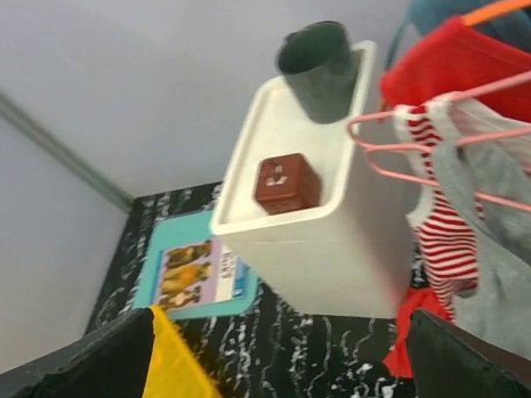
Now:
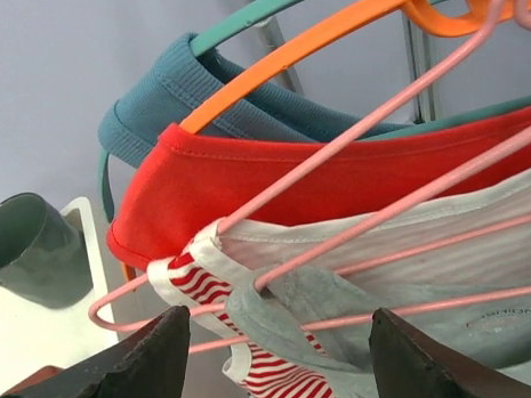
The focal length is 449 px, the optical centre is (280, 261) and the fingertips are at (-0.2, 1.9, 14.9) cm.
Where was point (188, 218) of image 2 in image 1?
[437, 84]
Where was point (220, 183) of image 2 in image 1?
[469, 67]
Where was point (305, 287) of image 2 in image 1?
[490, 163]
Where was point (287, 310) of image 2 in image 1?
[469, 172]
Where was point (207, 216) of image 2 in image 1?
[449, 86]
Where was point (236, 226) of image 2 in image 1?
[464, 101]
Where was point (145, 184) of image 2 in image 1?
[421, 51]
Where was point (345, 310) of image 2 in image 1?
[512, 195]
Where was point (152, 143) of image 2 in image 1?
[439, 23]
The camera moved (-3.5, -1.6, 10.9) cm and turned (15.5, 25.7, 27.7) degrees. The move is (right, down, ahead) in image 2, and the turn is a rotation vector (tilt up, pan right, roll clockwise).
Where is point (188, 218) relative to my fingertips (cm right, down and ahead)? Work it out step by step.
Same point in image 1: (437, 84)
Lens distortion: small
Corrected for the turn = (437, 84) rotated by (-15.5, -25.7, -27.7) degrees = (169, 212)
Parallax in x = 169 - 188 = -19 px
Pixels from centre = 169 - 280 = -111 px
Depth = (focal length · move right - pixels from centre · move ahead) / parallax = (449 · (-3.5) - (-111) · 10.9) / (-19) = (-1571.5 - (-1209.9)) / (-19) = -361.6 / (-19) = 19.0 cm
Right of the camera = (x - centre x) · depth / focal length = (188 - 280) · 19.0 / 449 = -3.9 cm
Down from the camera = (y - centre y) · depth / focal length = (218 - 261) · 19.0 / 449 = -1.8 cm
From the fingertips = (right, down, depth) - fingertips = (-3.9, -1.8, 19.0) - (-0.2, 1.9, 14.9) = (-3.7, -3.7, 4.1) cm
Would closing now pinch that exact spot? no
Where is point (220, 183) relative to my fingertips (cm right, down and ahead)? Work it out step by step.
Same point in image 1: (469, 67)
Lens distortion: small
Corrected for the turn = (469, 67) rotated by (-15.5, -25.7, -27.7) degrees = (188, 190)
Parallax in x = 188 - 220 = -32 px
Pixels from centre = 188 - 280 = -92 px
Depth = (focal length · move right - pixels from centre · move ahead) / parallax = (449 · (-3.5) - (-92) · 10.9) / (-32) = (-1571.5 - (-1002.8)) / (-32) = -568.7 / (-32) = 17.8 cm
Right of the camera = (x - centre x) · depth / focal length = (220 - 280) · 17.8 / 449 = -2.4 cm
Down from the camera = (y - centre y) · depth / focal length = (183 - 261) · 17.8 / 449 = -3.1 cm
From the fingertips = (right, down, depth) - fingertips = (-2.4, -3.1, 17.8) - (-0.2, 1.9, 14.9) = (-2.2, -5.0, 2.9) cm
Would closing now pinch that exact spot? no
